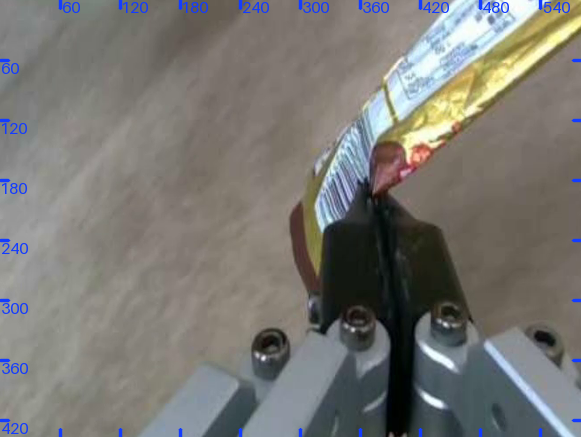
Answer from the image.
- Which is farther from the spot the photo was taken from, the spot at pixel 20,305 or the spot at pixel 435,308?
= spot at pixel 20,305
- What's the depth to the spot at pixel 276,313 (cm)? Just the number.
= 26.3
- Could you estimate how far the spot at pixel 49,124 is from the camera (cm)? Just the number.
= 41.8
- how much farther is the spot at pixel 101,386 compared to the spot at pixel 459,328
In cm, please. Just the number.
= 20.6
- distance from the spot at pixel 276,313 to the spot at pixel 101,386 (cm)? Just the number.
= 12.6
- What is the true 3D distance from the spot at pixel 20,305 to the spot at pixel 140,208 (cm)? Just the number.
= 10.7
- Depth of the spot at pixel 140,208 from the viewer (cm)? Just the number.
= 33.9
